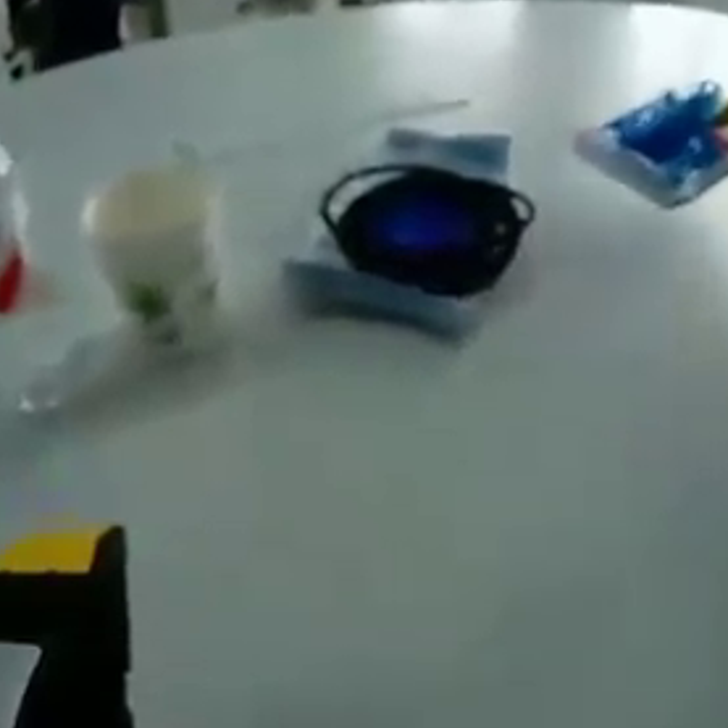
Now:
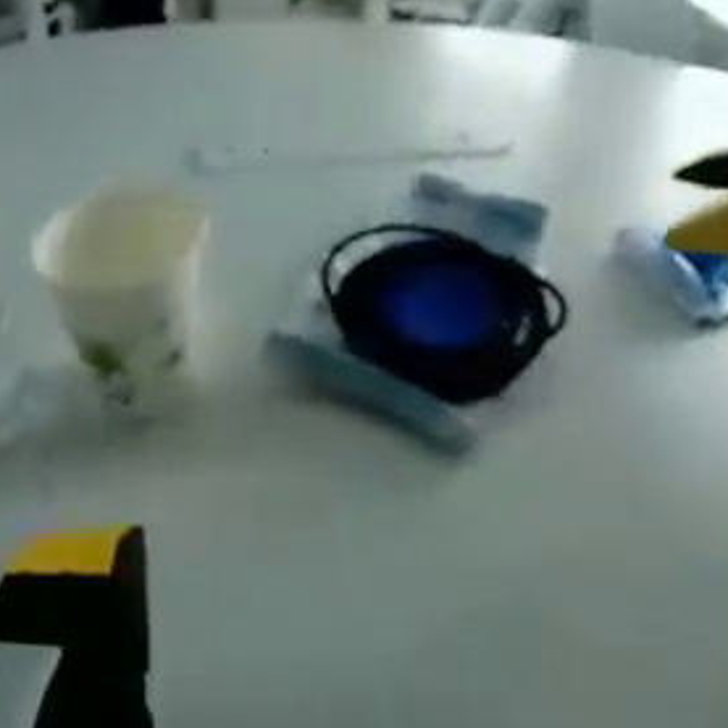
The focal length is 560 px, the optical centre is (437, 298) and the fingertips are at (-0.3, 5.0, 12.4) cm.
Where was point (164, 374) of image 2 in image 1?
[202, 309]
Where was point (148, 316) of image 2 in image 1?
[187, 255]
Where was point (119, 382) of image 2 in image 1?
[163, 324]
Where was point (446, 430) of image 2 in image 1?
[447, 319]
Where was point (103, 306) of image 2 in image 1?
[148, 252]
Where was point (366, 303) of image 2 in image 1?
[364, 230]
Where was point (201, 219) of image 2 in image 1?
[219, 175]
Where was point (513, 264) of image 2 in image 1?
[486, 184]
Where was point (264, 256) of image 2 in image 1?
[267, 213]
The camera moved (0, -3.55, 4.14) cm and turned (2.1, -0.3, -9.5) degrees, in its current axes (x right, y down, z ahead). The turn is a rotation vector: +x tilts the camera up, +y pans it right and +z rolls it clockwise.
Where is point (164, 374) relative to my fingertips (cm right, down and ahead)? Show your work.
Match in image 1: (202, 309)
Lens distortion: too large to triangulate
Depth ≈ 20.0 cm
Right of the camera ≈ -10.8 cm
Down from the camera ≈ 3.0 cm
From the fingertips = (right, down, depth) − fingertips = (-10.8, 3.0, 20.0) − (-0.3, 5.0, 12.4) = (-10.5, -2.0, 7.6) cm
Would closing now pinch that exact spot? no
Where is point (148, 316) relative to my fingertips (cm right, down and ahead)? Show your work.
Match in image 1: (187, 255)
Lens distortion: too large to triangulate
Depth ≈ 17.8 cm
Right of the camera ≈ -10.2 cm
Down from the camera ≈ 0.6 cm
From the fingertips = (right, down, depth) − fingertips = (-10.2, 0.6, 17.8) − (-0.3, 5.0, 12.4) = (-9.9, -4.4, 5.4) cm
Would closing now pinch that exact spot? no
